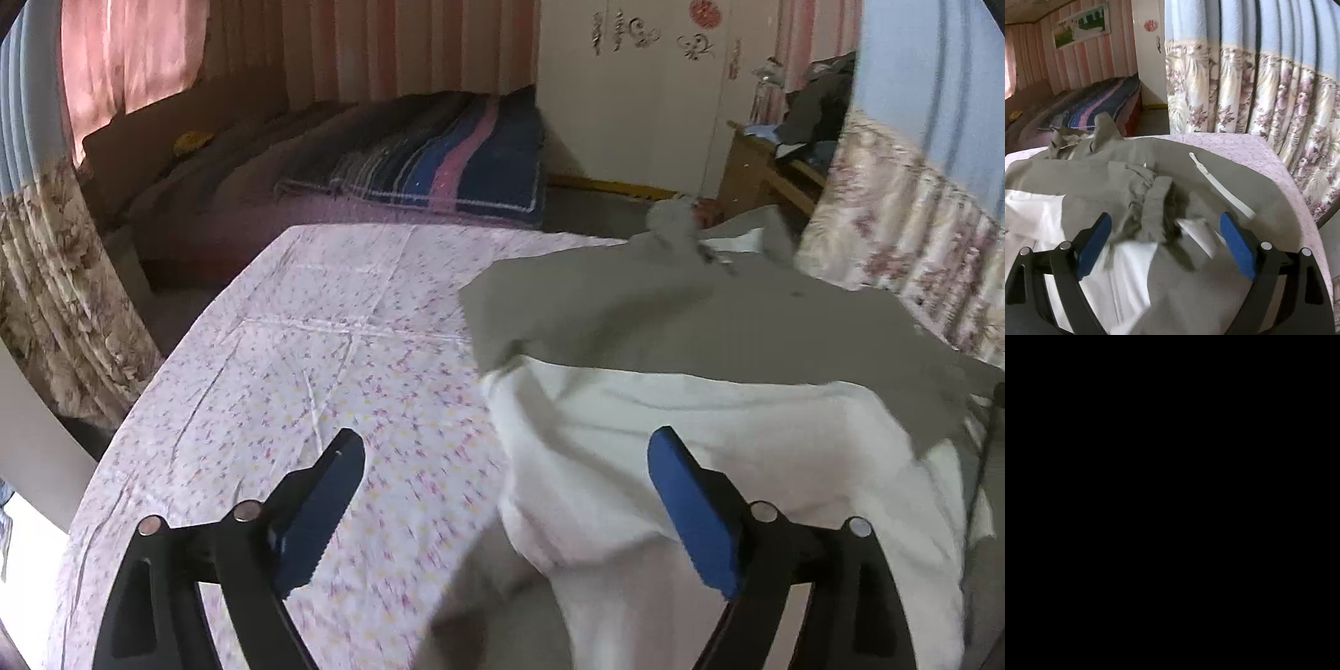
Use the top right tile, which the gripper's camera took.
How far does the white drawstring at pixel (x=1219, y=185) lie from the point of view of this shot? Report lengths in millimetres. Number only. 226
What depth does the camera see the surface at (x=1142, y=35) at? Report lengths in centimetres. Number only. 167.1
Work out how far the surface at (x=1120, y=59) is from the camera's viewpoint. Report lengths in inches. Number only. 92.1
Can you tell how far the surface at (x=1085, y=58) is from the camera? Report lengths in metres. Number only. 2.191
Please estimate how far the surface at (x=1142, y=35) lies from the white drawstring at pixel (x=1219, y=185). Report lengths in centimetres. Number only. 246.8
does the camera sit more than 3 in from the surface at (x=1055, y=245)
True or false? true
